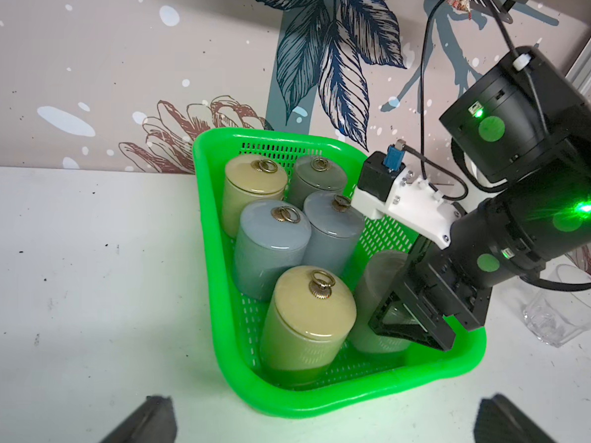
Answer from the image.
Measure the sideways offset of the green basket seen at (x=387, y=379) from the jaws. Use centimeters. 4.7 cm to the right.
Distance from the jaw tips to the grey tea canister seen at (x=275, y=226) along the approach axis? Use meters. Roughly 0.253 m.
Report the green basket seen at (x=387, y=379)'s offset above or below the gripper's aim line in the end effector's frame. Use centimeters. 13.4 cm down.
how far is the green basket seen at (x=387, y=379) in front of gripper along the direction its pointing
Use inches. Roughly 4.6 in.
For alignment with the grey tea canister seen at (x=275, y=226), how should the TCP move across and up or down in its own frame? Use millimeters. 55 mm to the left, 80 mm down.
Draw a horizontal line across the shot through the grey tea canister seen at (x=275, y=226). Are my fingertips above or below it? Below.
